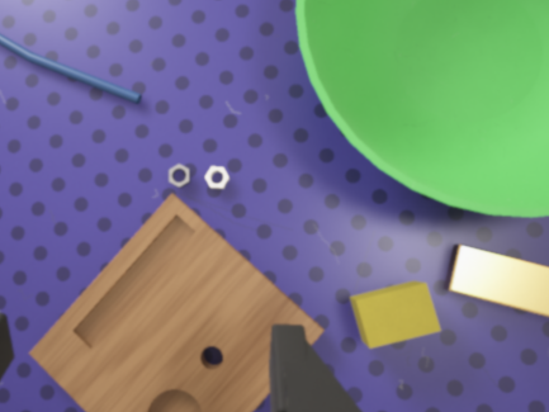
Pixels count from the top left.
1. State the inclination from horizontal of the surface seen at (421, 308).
Around 0°.
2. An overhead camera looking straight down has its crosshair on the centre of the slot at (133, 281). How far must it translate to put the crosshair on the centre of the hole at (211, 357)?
Around 4.9 cm.
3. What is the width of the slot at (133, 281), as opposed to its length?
Around 1.2 cm.
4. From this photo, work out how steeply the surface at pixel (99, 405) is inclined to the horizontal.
Around 0°.
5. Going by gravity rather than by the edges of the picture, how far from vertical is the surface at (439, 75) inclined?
Around 90°.
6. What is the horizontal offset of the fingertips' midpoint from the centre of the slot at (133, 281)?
Around 2.8 cm.
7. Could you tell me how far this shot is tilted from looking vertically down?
Around 6°.
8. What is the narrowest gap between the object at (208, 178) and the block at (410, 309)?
Around 7.7 cm.
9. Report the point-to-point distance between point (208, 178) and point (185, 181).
Around 1.1 cm.
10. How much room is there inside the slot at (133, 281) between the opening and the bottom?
Around 0.4 cm.
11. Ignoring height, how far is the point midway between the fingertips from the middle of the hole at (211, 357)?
Around 2.3 cm.
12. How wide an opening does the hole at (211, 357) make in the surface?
Around 1.0 cm.
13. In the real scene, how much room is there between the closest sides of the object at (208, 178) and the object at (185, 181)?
Around 0.8 cm.
